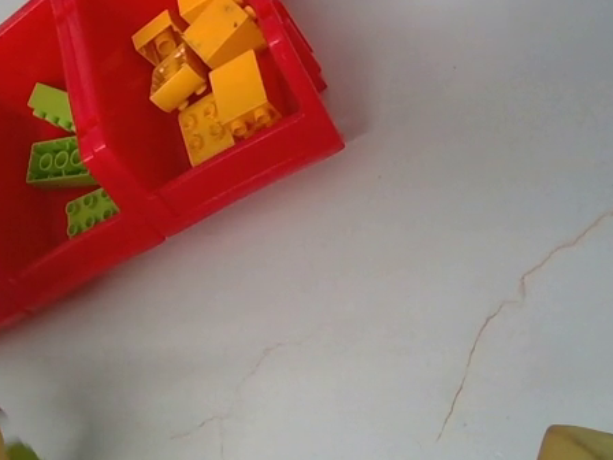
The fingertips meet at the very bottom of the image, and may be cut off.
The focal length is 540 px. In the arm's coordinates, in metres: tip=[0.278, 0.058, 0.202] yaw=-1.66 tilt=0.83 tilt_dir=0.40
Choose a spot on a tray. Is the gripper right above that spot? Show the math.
Tray: at (240, 182)
Going straight down, the gripper lands at: (448, 412)
Gap right in the image ~ -0.097 m
Gap up in the image ~ 0.123 m
Image right, in the arm's axes = (cos(yaw), sin(yaw)) = (cos(-1.66), sin(-1.66)) = (-0.089, -0.996)
Image up, in the arm's axes = (-sin(yaw), cos(yaw)) = (0.996, -0.089)
Move = gap right * image right + gap up * image up = -0.097 * (-0.089, -0.996) + 0.123 * (0.996, -0.089) = (0.131, 0.086) m
Target = tip + move = (0.278, 0.058) + (0.131, 0.086) = (0.409, 0.144) m
Length of the move = sqrt(0.131**2 + 0.086**2) = 0.157 m
Lined up (within 0.02 m)? 0.157 >= 0.02, so no
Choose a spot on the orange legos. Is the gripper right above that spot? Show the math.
Orange legos: at (201, 58)
Going straight down, the gripper lands at: (448, 412)
Gap right in the image ~ -0.126 m
Gap up in the image ~ 0.209 m
Image right, in the arm's axes = (cos(yaw), sin(yaw)) = (cos(-1.66), sin(-1.66)) = (-0.089, -0.996)
Image up, in the arm's axes = (-sin(yaw), cos(yaw)) = (0.996, -0.089)
Move = gap right * image right + gap up * image up = -0.126 * (-0.089, -0.996) + 0.209 * (0.996, -0.089) = (0.219, 0.107) m
Target = tip + move = (0.278, 0.058) + (0.219, 0.107) = (0.497, 0.165) m
Length of the move = sqrt(0.219**2 + 0.107**2) = 0.244 m
Lined up (within 0.02 m)? 0.244 >= 0.02, so no
